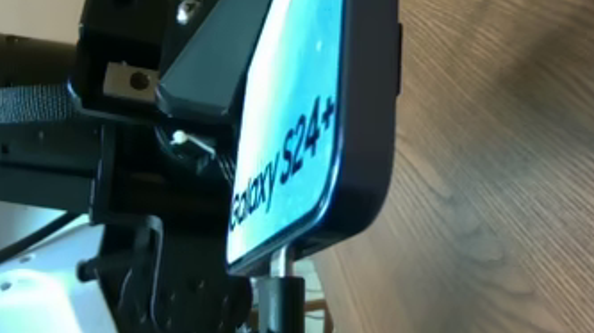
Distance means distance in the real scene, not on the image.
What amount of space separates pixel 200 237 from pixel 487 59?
20.6 centimetres

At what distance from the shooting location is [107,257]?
0.861 feet

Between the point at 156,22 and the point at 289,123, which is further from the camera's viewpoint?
the point at 156,22

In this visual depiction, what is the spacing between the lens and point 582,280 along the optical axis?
26.4cm

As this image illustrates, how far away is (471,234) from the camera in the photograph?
0.359 metres

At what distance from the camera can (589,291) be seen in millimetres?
258

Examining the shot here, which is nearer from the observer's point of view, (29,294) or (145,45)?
(145,45)

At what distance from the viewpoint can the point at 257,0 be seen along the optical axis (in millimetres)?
132

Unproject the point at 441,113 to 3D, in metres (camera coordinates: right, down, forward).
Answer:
(0.101, -0.038, 0.404)

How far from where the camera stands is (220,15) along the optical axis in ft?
0.448

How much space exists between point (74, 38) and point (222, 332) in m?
0.603

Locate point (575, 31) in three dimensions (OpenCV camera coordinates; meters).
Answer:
(0.132, -0.065, 0.272)

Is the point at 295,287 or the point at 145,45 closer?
the point at 295,287

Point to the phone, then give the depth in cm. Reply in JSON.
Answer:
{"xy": [321, 34], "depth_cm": 8.2}

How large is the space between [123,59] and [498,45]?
0.237 m

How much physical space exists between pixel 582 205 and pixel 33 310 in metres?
0.254

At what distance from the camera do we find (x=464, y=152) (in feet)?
1.220

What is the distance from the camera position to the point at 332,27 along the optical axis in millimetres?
76
